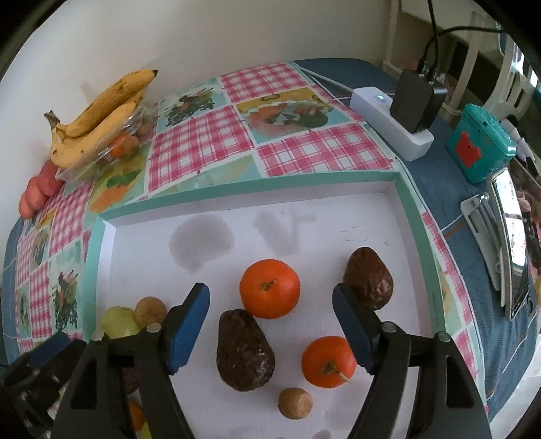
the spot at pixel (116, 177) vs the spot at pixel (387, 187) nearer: The spot at pixel (387, 187)
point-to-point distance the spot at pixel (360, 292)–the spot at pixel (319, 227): 6 cm
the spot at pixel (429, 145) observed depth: 17 cm
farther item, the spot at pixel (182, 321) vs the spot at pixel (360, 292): The spot at pixel (360, 292)
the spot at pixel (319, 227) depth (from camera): 16 cm
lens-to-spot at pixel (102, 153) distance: 19 cm
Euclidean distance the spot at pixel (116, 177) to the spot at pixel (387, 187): 32 cm
